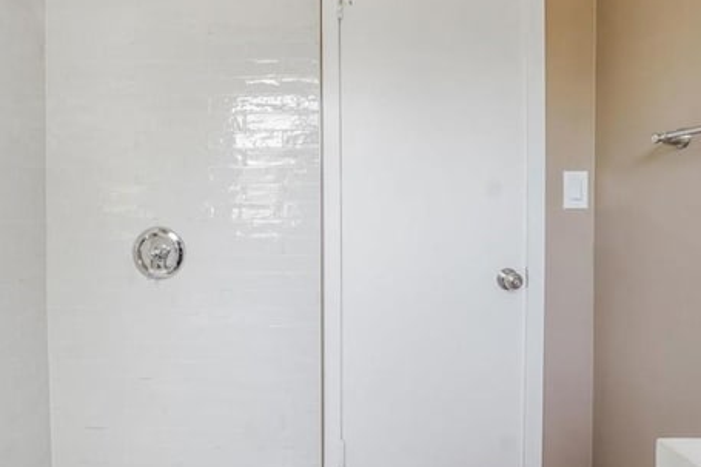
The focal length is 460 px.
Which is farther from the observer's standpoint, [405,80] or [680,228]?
[405,80]

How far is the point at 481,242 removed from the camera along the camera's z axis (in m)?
1.67

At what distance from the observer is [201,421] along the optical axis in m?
1.57

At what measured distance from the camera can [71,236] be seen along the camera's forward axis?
151 centimetres

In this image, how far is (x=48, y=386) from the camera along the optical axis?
1511 millimetres

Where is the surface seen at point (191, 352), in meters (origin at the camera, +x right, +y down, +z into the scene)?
(-0.56, 0.42, 1.57)

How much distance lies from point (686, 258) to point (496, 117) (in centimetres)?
70

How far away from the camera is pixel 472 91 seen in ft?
5.40

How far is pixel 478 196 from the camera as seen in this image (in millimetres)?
1656

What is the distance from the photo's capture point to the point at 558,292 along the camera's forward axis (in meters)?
1.69

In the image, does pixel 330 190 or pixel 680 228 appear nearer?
pixel 680 228

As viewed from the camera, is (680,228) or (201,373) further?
(201,373)

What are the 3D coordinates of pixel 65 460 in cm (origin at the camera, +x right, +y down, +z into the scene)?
(-102, 81, 153)

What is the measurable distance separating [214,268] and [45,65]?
2.98 feet

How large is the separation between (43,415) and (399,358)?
1.26 m

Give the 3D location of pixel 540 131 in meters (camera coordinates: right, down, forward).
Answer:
(0.65, -0.35, 1.67)

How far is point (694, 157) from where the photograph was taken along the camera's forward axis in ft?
4.17

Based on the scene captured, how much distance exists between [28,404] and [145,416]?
37cm

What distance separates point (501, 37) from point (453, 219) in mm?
649

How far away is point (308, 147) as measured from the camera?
1586 millimetres

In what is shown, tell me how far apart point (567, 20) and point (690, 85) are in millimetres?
543
